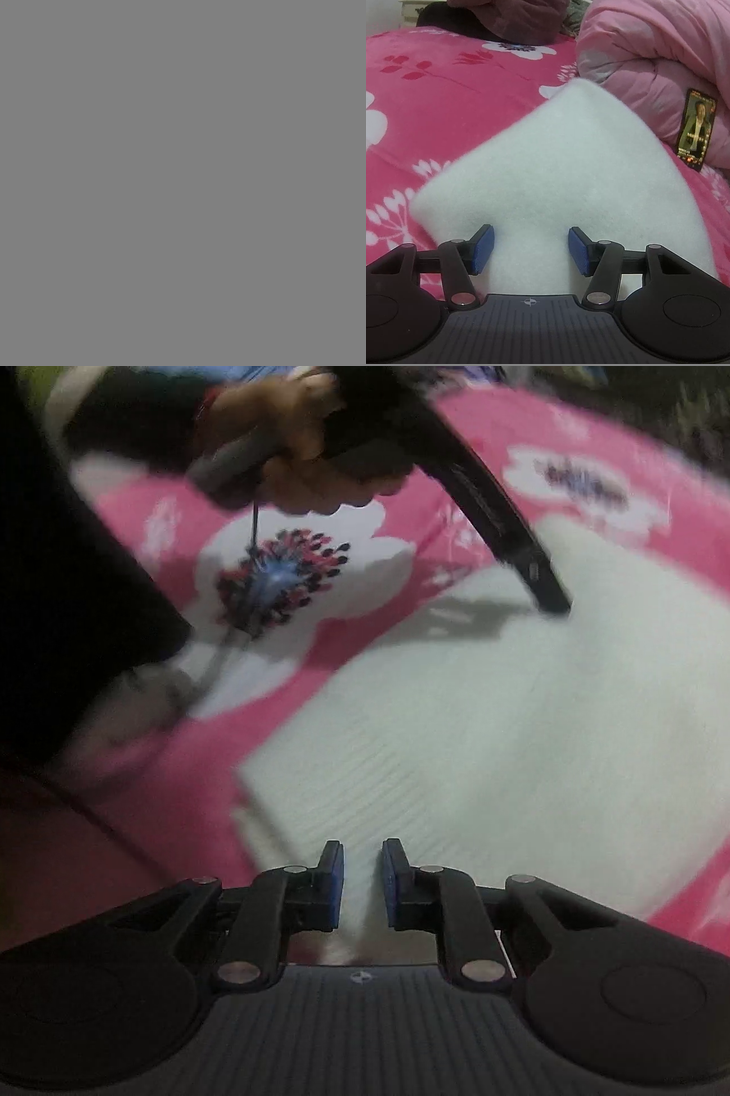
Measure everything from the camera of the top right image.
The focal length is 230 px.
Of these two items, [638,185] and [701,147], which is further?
[701,147]

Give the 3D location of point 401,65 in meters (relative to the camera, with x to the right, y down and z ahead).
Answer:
(-0.319, -0.261, 0.384)

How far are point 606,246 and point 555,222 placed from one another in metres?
0.057

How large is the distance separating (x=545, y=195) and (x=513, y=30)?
2.223 ft

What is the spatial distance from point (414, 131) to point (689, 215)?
325 mm

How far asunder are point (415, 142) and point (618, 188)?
232 mm

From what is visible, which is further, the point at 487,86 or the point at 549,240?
the point at 487,86

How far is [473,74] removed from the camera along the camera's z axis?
406mm

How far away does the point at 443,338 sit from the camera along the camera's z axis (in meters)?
0.043

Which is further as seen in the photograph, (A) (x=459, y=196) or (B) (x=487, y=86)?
(B) (x=487, y=86)

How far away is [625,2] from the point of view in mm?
306

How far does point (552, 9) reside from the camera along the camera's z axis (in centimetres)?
60.9

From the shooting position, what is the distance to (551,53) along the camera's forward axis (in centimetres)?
63.4

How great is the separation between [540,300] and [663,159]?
0.199m

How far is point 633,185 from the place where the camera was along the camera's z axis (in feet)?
0.619

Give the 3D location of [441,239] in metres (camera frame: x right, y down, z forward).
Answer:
(-0.074, 0.041, 0.145)

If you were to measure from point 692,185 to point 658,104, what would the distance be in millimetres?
158

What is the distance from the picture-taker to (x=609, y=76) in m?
0.381

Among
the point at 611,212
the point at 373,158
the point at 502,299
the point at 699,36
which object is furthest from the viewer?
the point at 699,36

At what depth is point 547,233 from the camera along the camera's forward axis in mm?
150

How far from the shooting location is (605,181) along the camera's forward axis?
0.185 meters

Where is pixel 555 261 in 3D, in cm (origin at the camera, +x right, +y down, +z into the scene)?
(0.5, 5.1, 14.2)

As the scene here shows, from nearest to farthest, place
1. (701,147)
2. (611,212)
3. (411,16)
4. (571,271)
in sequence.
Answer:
(571,271) < (611,212) < (701,147) < (411,16)
